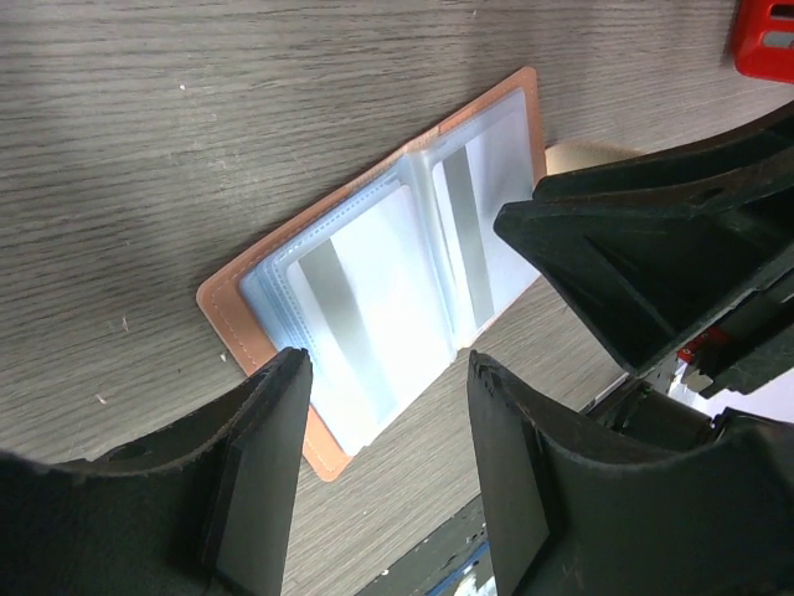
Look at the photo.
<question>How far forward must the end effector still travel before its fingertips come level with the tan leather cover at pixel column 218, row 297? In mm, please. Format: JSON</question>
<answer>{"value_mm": 12}</answer>
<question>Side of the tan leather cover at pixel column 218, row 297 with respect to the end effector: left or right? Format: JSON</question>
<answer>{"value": "left"}</answer>
